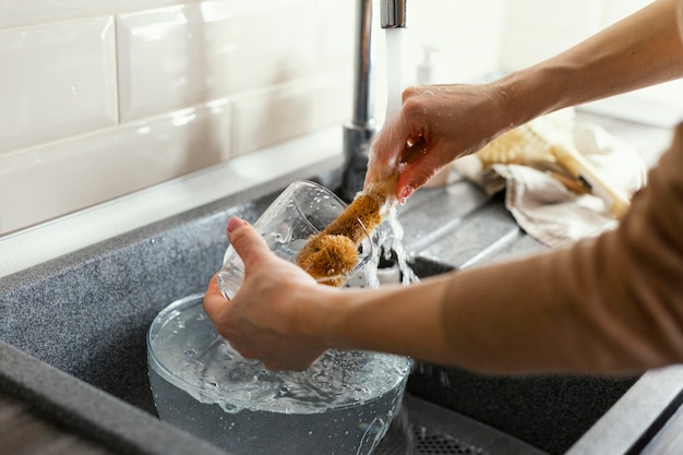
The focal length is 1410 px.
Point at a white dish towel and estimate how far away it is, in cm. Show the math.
Pixel: (553, 198)
Edge pixels: (488, 193), (645, 171)
Size in the image = √((645 - 488)² + (193 - 171)²) = 159 px
Real size ≈ 20.3 cm
Depth = focal length × real size / size in the image = 1410 × 20.3 / 159 = 180.0 cm
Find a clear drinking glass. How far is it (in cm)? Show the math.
Pixel: (291, 229)
Edge pixels: (218, 273), (343, 201)
Size in the image = √((343 - 218)² + (273 - 201)²) = 144 px
Real size ≈ 14.0 cm
Depth = focal length × real size / size in the image = 1410 × 14.0 / 144 = 137.1 cm
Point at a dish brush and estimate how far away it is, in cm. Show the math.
Pixel: (346, 236)
Edge pixels: (312, 276), (396, 175)
Size in the image = √((396 - 312)² + (276 - 175)²) = 131 px
Real size ≈ 12.3 cm
Depth = focal length × real size / size in the image = 1410 × 12.3 / 131 = 132.4 cm
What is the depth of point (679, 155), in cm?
101.9
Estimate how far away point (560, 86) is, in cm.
144.1
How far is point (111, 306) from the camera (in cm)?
145.9
